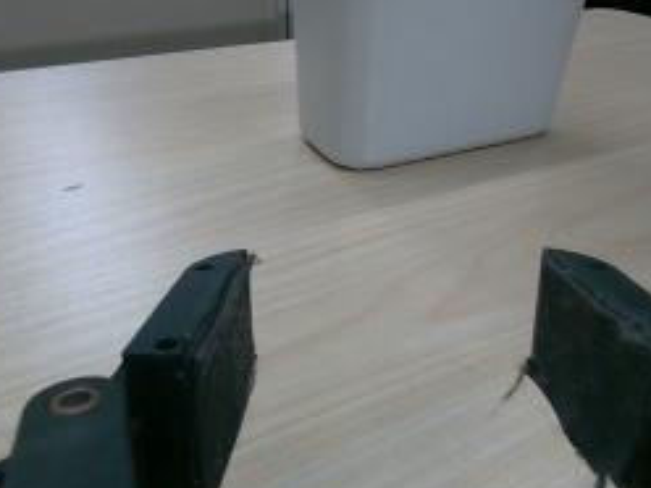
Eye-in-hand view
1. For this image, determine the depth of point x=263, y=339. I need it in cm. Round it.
About 18 centimeters.
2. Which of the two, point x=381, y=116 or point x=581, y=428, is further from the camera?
Point x=381, y=116.
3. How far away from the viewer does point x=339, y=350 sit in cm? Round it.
About 18 centimeters.
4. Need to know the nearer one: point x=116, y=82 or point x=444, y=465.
Point x=444, y=465.
